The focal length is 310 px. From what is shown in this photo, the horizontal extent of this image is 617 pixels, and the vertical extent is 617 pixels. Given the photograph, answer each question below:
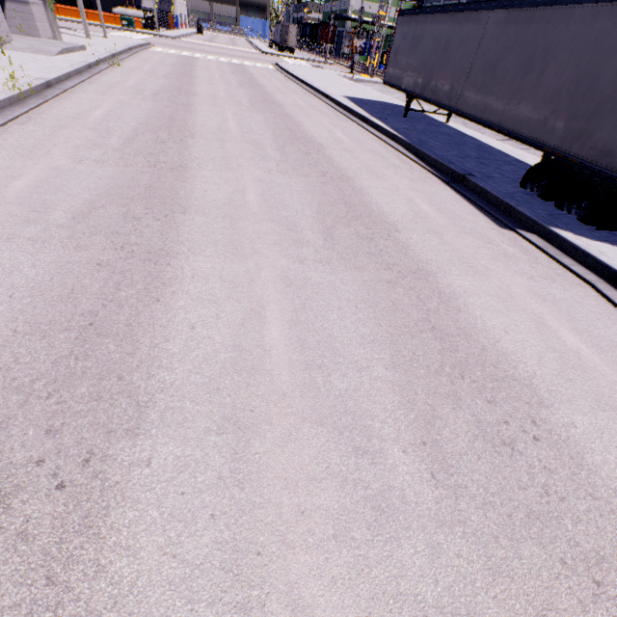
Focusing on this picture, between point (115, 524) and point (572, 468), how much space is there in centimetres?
351

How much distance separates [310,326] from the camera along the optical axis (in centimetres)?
348

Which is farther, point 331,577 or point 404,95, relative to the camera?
point 404,95

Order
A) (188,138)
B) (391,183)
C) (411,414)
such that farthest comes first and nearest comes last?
1. (188,138)
2. (391,183)
3. (411,414)

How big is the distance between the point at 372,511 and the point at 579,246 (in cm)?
618

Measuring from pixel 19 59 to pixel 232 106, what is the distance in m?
8.61

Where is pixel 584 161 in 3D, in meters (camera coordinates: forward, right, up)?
(6.57, 5.89, 3.13)

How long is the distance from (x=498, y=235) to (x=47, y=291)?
7.31 meters

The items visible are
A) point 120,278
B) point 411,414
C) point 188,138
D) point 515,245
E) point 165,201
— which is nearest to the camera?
point 411,414

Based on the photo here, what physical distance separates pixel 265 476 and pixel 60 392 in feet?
5.92

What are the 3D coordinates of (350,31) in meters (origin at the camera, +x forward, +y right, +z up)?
(65.50, 8.90, 58.85)

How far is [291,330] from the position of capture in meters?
3.40

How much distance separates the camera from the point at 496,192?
7367 mm

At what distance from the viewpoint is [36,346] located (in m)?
2.80

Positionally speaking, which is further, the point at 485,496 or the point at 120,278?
the point at 120,278

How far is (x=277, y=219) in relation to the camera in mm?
5379

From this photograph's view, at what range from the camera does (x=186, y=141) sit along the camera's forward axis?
8.03 meters

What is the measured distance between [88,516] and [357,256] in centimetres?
414

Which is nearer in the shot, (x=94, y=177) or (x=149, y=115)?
(x=94, y=177)

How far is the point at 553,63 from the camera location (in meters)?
7.25

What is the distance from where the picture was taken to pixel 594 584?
2.02 meters

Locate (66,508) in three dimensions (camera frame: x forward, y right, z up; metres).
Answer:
(1.94, -1.53, -1.26)

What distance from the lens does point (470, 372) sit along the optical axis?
3.28 m
